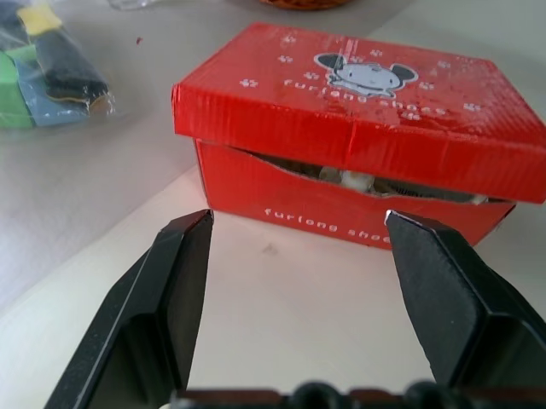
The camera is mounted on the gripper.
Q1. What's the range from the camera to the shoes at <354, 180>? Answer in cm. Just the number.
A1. 20

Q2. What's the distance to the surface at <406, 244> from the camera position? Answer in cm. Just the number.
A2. 9

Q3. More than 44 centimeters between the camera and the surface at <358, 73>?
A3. no

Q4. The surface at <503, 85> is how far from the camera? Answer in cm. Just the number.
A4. 22

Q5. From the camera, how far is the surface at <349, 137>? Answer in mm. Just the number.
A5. 171

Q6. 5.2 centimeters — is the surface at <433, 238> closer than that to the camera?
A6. no

